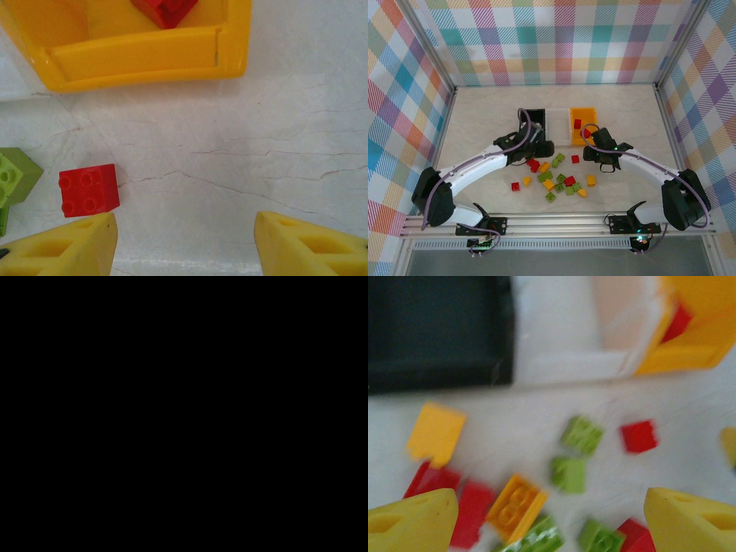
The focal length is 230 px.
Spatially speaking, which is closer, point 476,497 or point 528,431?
point 476,497

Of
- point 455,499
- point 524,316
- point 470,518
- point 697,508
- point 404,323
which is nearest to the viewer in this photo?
point 697,508

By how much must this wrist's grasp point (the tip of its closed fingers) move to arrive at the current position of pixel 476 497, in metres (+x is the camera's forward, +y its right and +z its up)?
(0.082, -0.057, -0.029)

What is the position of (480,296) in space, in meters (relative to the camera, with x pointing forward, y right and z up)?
(0.215, -0.066, 0.114)

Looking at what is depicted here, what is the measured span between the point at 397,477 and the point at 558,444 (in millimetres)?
144

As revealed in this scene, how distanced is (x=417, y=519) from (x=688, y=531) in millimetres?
80

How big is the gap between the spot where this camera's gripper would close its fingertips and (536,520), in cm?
13.4

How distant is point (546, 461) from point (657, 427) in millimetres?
144

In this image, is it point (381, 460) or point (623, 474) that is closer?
point (381, 460)

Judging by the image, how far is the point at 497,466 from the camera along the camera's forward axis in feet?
0.69

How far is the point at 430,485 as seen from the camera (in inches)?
6.79

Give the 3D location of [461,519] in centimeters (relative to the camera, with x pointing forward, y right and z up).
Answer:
(17.1, -6.6, -8.0)

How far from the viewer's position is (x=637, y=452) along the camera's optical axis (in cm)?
23.8

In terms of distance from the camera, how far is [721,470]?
298 millimetres

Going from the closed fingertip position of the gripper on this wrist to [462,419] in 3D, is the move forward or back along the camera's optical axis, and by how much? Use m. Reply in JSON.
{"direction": "forward", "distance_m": 0.082}

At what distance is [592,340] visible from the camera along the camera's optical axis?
0.820 feet

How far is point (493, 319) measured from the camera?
18.5cm

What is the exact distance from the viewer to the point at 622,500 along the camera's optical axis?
0.25 meters

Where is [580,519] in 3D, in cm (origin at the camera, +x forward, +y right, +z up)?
(23.1, 3.2, -10.7)

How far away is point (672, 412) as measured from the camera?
0.28 meters

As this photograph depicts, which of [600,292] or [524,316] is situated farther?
[600,292]

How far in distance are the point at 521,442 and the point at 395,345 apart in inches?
5.42

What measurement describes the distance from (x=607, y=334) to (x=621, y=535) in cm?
21.0

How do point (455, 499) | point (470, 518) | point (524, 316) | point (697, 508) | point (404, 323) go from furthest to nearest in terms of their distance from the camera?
point (404, 323), point (470, 518), point (524, 316), point (455, 499), point (697, 508)

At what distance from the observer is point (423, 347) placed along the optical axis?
197 millimetres

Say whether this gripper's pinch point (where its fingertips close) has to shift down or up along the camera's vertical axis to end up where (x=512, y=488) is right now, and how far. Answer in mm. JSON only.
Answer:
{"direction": "down", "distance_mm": 30}

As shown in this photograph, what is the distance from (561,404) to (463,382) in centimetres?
10.0
